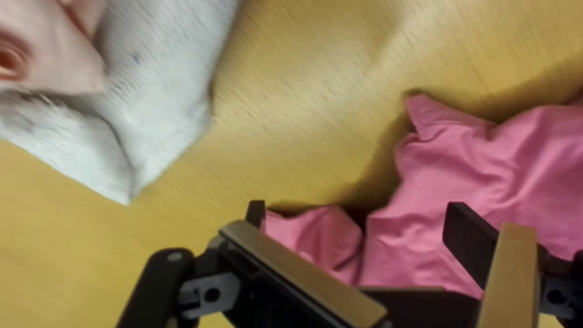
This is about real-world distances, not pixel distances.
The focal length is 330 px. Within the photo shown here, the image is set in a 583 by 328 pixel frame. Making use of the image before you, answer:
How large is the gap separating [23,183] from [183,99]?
0.190 meters

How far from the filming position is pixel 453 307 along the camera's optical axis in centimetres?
8.4

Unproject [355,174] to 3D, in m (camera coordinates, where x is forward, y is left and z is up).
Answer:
(0.277, -0.052, -0.007)

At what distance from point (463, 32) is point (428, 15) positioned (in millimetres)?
25

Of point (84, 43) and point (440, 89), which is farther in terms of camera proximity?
point (440, 89)

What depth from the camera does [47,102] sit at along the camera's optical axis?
0.205 m

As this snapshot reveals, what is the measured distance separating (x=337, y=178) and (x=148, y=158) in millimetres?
151

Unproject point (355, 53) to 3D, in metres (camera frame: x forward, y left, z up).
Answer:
(0.210, -0.040, 0.071)

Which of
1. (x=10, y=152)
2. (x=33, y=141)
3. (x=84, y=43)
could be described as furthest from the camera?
(x=10, y=152)

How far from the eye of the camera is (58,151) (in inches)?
8.94

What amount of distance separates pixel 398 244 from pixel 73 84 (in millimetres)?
258

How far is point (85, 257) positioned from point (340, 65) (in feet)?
1.124

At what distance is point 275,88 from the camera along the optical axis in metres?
0.227

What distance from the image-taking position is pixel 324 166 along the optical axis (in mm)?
271

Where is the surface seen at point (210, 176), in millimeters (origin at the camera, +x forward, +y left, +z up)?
(282, 70, -9)

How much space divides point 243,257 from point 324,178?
0.594 ft

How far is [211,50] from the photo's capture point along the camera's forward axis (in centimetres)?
20.3

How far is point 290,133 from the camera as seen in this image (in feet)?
0.824

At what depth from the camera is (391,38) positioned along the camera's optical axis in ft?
0.668

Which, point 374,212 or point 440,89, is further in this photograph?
point 374,212

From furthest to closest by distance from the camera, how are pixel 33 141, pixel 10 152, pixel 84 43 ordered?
pixel 10 152, pixel 33 141, pixel 84 43

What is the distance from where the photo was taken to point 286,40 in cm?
20.6

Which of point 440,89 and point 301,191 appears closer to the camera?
point 440,89
